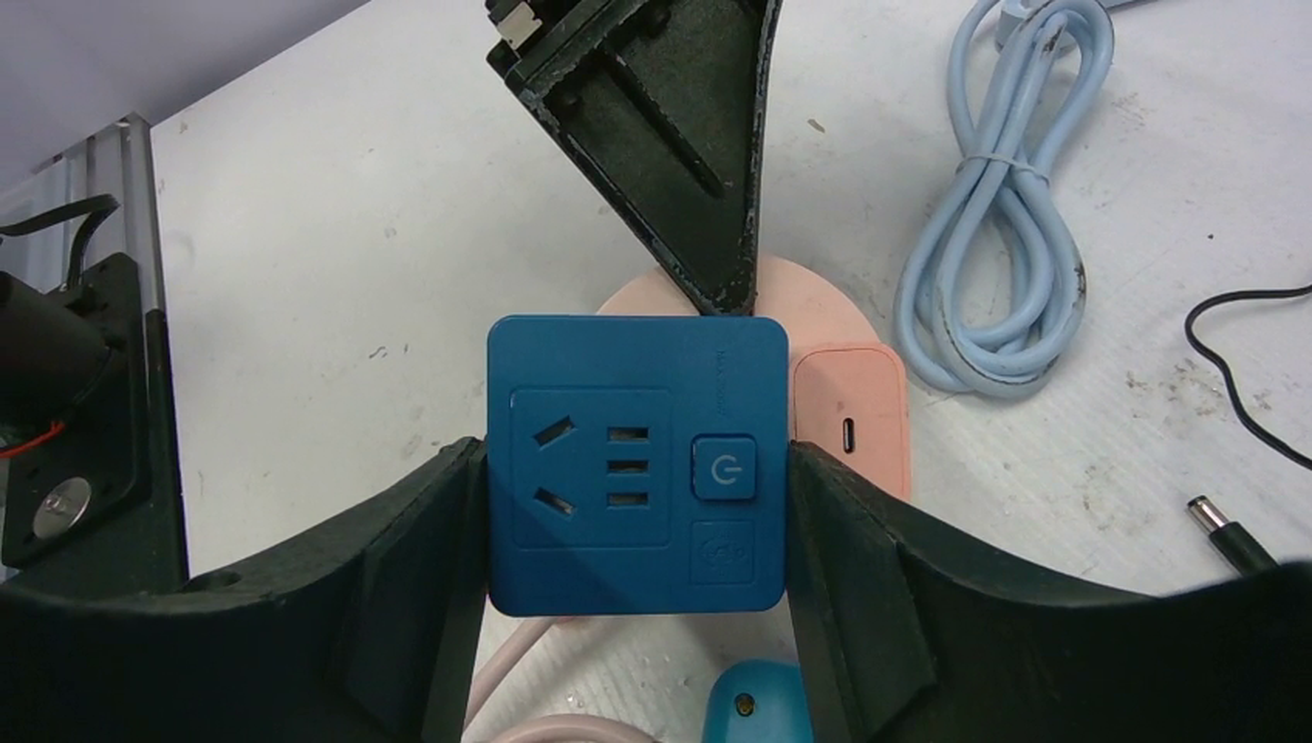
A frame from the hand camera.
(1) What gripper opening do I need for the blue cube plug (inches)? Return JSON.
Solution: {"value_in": 2.2}
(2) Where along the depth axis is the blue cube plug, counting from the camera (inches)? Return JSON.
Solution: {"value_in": 5.0}
